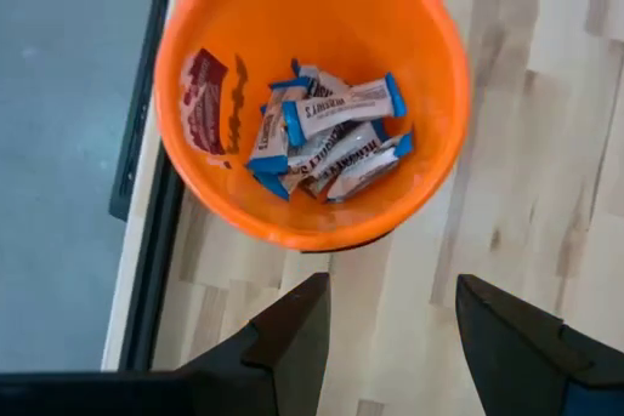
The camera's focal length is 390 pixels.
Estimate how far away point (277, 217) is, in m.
0.24
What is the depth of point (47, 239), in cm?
114.1
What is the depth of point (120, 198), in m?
0.68
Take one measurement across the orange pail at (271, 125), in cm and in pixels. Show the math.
Real size ≈ 16.3 cm
Edges: (159, 125), (465, 125)
Size in pixels = 465 - 159 = 306 px
